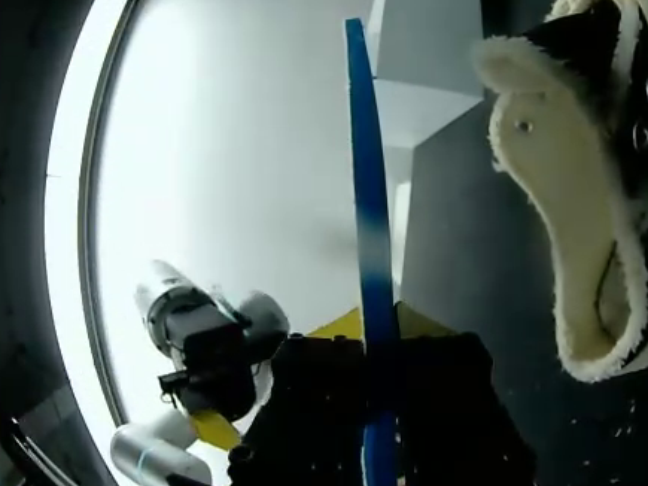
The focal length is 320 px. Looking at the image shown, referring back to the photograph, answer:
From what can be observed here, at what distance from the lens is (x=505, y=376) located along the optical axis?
0.826 feet

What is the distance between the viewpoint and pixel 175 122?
1464mm

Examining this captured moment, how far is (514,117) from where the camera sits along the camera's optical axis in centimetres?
11.6

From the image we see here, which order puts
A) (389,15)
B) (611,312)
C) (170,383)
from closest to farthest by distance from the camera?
(611,312), (170,383), (389,15)

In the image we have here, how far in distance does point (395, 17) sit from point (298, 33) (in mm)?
1353

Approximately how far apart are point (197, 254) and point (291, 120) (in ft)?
2.678

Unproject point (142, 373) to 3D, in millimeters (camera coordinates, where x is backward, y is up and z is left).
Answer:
(-1660, -862, 1193)

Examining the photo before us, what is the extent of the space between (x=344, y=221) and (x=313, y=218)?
5.89 inches

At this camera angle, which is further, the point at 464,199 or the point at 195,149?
the point at 195,149

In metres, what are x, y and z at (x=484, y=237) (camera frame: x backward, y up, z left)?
(-0.322, 0.002, -0.179)

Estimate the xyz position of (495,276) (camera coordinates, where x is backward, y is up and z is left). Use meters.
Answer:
(-0.294, -0.040, -0.176)

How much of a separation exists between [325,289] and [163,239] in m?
0.894

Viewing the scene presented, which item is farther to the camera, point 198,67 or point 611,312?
point 198,67

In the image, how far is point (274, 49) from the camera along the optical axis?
4.587 ft

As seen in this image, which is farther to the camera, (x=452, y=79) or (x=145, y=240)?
(x=145, y=240)

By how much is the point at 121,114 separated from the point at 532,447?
2.101 metres

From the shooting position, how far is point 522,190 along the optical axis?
24.7 cm

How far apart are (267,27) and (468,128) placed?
1.504 metres

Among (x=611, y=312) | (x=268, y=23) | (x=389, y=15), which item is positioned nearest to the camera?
(x=611, y=312)

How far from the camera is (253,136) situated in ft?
4.761

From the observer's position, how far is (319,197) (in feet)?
4.865

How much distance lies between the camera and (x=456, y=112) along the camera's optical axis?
39.4 cm

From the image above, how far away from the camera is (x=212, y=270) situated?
5.027ft
